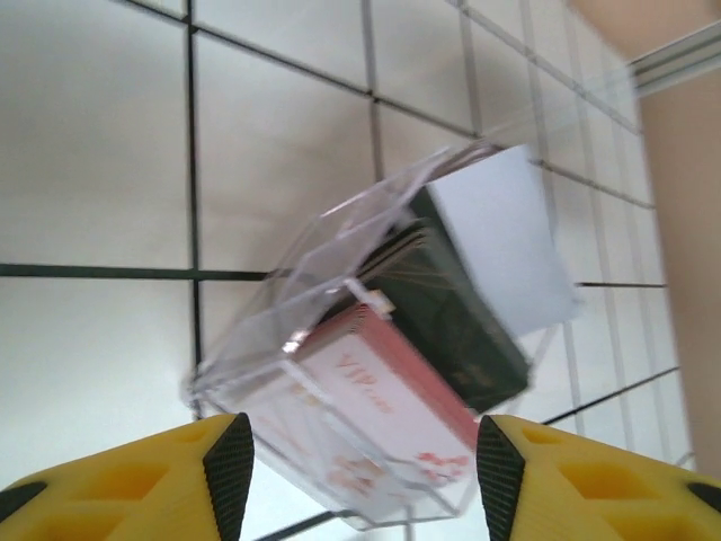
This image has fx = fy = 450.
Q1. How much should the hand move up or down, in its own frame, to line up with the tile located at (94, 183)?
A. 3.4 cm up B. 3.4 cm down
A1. A. 3.4 cm up

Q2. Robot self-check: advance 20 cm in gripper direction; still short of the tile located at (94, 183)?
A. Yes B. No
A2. B. No

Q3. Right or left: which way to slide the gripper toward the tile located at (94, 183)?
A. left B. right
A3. A. left

